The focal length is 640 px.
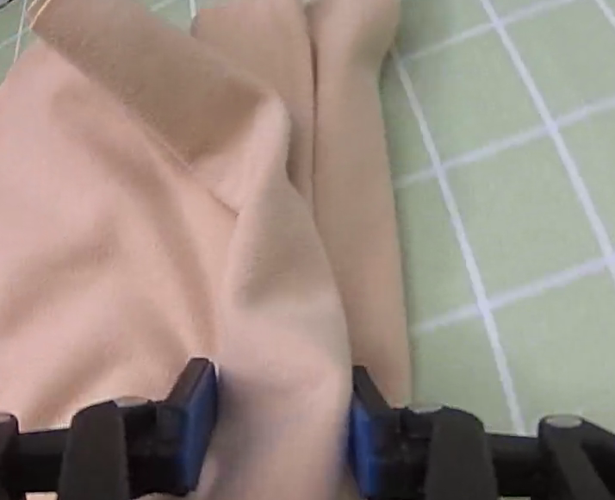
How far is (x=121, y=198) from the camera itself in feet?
0.573

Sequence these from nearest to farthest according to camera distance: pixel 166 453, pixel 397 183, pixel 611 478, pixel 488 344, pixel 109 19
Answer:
pixel 611 478
pixel 166 453
pixel 109 19
pixel 488 344
pixel 397 183

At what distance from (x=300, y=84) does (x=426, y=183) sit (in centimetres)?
5.0

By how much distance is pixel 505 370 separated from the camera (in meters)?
0.164

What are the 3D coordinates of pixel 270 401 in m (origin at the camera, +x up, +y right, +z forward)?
(-0.031, -0.007, 0.128)

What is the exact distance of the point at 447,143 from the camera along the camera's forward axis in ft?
0.646

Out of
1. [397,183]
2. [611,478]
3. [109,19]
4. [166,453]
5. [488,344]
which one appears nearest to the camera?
[611,478]

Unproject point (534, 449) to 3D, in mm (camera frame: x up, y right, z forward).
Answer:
(-30, 35, 90)

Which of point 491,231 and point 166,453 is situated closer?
point 166,453

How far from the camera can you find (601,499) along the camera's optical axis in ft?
0.216

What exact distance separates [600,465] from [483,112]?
139 millimetres

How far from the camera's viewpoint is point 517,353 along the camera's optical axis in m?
0.164

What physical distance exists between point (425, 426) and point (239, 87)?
0.342 ft

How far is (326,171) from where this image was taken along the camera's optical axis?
7.01 inches

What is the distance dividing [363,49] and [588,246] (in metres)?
0.095

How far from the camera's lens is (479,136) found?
193mm

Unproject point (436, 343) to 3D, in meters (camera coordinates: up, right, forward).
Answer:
(-0.026, 0.036, 0.174)

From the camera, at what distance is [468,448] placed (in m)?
0.084

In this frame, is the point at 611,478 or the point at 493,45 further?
the point at 493,45

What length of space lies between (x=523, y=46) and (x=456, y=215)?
6.6cm

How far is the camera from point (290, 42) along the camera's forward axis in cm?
20.2

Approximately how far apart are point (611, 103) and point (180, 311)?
142 millimetres

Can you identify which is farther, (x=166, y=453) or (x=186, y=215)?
(x=186, y=215)
